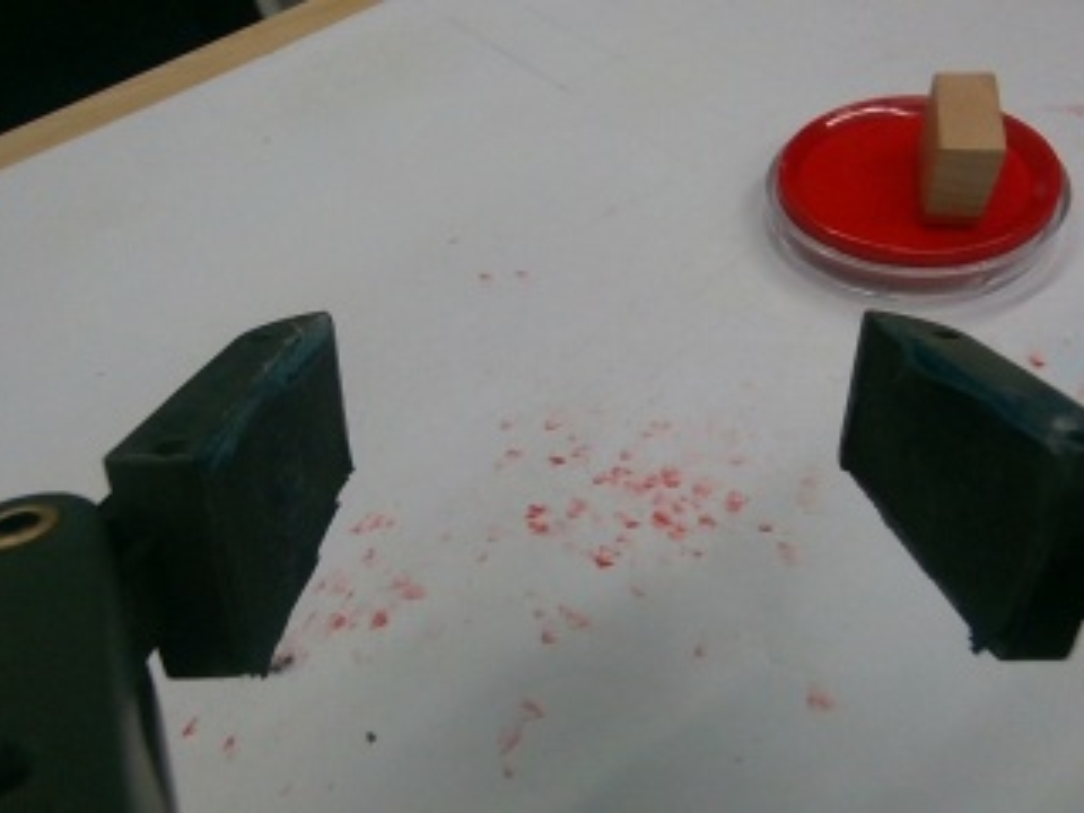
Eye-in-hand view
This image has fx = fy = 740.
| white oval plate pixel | no white oval plate in this image |
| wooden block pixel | 963,143 |
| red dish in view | yes |
